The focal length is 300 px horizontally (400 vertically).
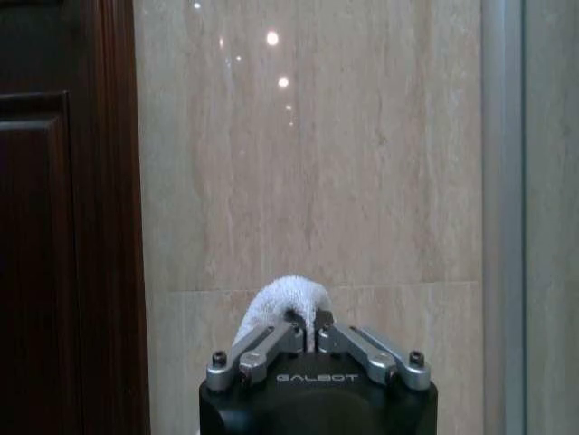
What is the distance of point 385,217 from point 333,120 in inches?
4.77

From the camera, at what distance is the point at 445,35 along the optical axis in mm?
378

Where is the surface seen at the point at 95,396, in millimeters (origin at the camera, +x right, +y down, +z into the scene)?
(-372, 245, 542)

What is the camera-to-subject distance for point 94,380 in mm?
540

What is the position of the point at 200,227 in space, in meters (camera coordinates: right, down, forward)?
(-0.133, 0.006, 0.418)

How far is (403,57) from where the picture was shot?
0.385 meters

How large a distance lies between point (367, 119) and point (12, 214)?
0.662 m

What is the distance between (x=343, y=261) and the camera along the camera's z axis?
397 mm

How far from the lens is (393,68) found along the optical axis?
386 millimetres

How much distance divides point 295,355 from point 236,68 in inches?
13.82

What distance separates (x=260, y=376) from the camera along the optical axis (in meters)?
0.117

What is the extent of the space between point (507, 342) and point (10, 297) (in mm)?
842

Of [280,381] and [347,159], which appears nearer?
[280,381]

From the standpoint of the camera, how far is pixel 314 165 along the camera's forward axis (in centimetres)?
40.0

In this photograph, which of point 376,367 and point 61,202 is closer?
point 376,367

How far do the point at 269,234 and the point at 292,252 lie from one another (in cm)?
3.8

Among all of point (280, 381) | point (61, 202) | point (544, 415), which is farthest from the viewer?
point (61, 202)

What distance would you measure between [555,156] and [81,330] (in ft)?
2.500

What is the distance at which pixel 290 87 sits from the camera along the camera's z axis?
0.401 m

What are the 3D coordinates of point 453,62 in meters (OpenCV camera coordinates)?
(0.209, -0.156, 0.378)

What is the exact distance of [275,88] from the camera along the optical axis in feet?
1.324

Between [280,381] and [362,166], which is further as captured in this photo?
[362,166]

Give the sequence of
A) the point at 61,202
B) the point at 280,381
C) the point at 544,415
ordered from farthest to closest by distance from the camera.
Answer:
the point at 61,202, the point at 544,415, the point at 280,381
